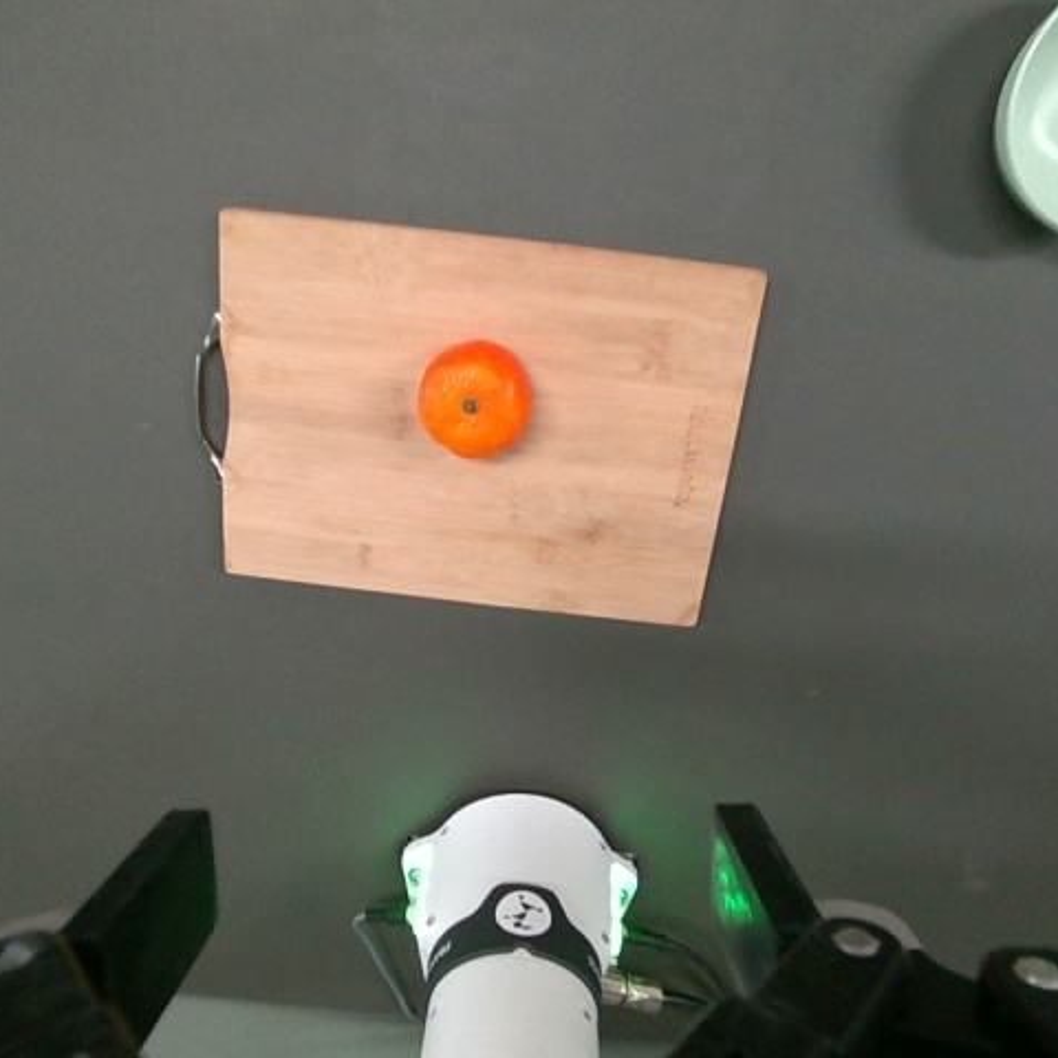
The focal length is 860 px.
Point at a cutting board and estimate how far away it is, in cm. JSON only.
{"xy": [589, 519], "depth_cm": 56.9}
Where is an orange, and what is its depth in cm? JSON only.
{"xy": [477, 391], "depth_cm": 48.6}
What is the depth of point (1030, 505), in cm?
56.9
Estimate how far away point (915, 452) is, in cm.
55.8
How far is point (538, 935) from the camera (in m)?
0.559
